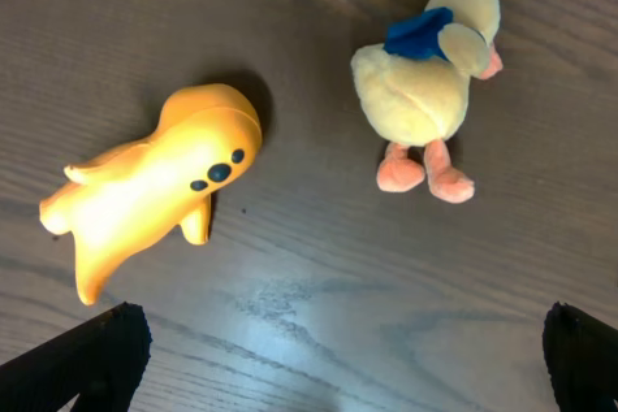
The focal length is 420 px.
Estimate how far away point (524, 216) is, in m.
0.305
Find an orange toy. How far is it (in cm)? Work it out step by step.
Position in the image: (139, 190)
Endpoints: (75, 245), (258, 121)
Apparent size = sqrt((258 - 75)**2 + (245 - 121)**2) = 221 px
Real size ~ 12.8 cm
Distance from the camera = focal length * real size / apparent size = 420 * 12.8 / 221 = 24.3 cm
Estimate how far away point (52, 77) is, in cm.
30.0
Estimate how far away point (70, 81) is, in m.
0.300
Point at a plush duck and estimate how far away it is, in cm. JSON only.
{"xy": [414, 69], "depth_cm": 24.3}
